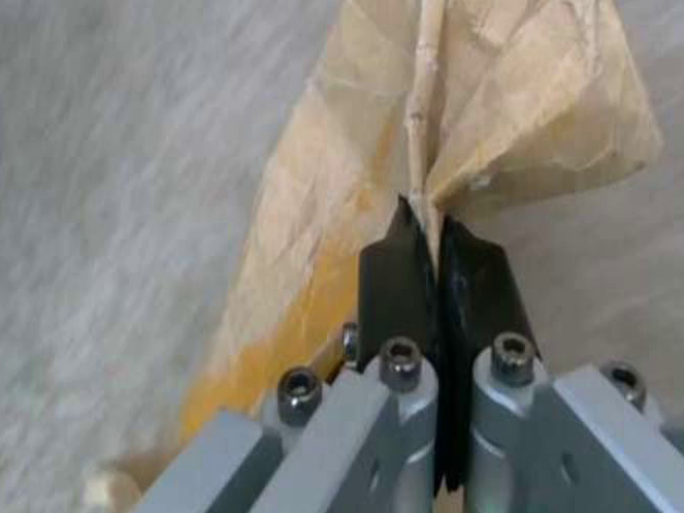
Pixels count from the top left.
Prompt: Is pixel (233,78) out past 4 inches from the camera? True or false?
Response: True.

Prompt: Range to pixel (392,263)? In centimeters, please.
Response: Around 11.6 centimeters.

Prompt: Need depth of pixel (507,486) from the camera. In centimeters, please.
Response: Around 9.1 centimeters.

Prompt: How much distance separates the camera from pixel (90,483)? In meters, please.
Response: Around 0.190 meters.

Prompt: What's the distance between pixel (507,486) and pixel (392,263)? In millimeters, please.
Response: Around 43 millimeters.

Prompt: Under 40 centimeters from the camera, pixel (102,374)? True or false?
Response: True.

